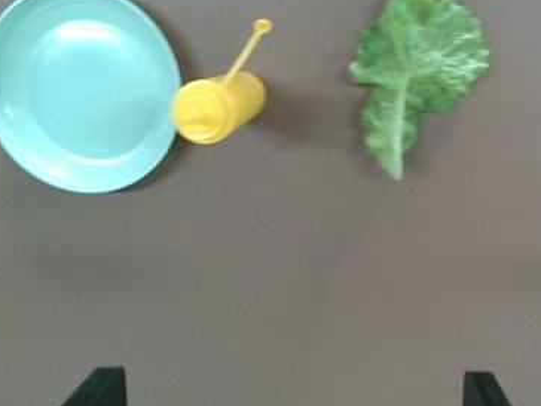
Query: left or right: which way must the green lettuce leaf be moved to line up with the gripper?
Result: left
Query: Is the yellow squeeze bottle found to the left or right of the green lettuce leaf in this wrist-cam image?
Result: left
